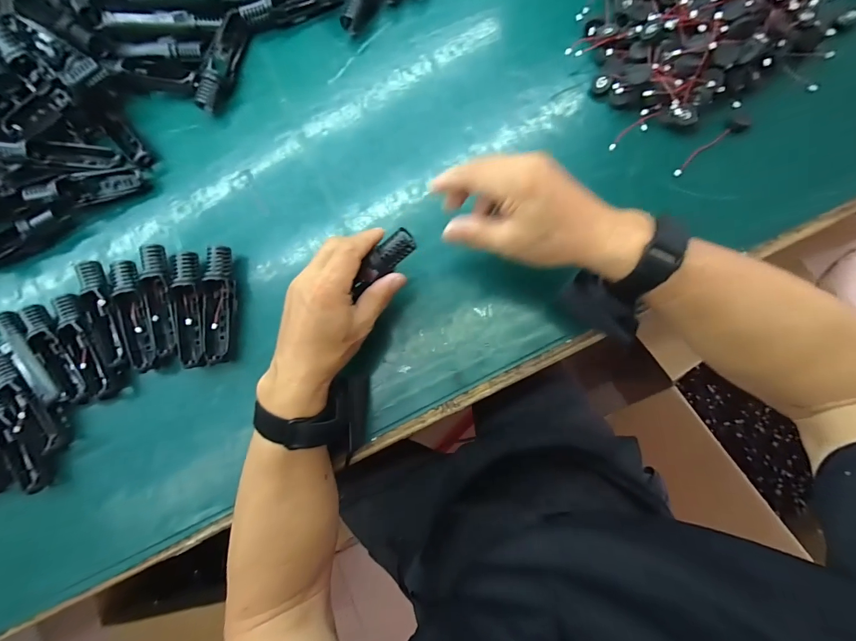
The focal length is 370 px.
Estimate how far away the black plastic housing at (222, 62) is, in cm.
43.9
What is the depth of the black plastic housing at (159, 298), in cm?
39.8
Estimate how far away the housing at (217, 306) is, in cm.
39.6
